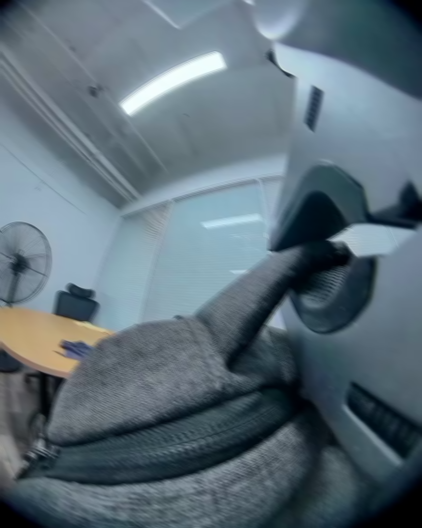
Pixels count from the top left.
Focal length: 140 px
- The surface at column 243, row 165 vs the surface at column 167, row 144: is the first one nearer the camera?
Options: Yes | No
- Yes
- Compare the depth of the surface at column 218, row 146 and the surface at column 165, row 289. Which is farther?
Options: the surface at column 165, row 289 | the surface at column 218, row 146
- the surface at column 218, row 146
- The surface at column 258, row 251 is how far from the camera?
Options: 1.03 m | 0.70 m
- 1.03 m
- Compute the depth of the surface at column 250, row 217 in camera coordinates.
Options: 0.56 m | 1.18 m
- 1.18 m
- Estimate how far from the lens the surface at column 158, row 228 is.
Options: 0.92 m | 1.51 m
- 1.51 m
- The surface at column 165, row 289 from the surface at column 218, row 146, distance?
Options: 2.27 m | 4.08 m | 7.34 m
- 2.27 m
